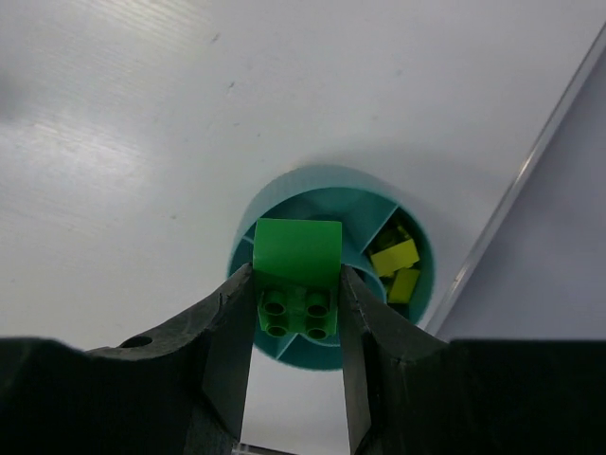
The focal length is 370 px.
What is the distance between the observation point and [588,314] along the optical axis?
11.00 inches

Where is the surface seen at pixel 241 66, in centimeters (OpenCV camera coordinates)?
(-5.4, -12.5, 29.1)

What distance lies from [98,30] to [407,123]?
252mm

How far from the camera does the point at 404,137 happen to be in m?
0.324

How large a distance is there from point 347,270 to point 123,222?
26.4 centimetres

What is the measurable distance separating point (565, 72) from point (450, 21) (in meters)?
0.115

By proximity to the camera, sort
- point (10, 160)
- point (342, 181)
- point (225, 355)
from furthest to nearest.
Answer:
point (10, 160)
point (342, 181)
point (225, 355)

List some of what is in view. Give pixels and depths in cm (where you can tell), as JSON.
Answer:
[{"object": "round teal-blue bowl", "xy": [350, 204]}, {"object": "lime green brick", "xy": [297, 270], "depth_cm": 13.5}]

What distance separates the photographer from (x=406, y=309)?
29.4 cm

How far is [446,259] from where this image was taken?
37.1 centimetres

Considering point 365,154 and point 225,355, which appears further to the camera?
point 365,154

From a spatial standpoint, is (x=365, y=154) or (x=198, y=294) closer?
(x=365, y=154)

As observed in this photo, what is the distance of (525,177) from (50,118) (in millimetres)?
418

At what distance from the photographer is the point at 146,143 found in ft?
1.000

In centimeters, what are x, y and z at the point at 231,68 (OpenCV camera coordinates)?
(-6.2, -12.3, 29.1)

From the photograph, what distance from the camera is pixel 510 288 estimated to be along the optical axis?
358 millimetres

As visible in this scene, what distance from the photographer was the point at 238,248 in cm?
24.6

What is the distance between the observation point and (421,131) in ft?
1.060
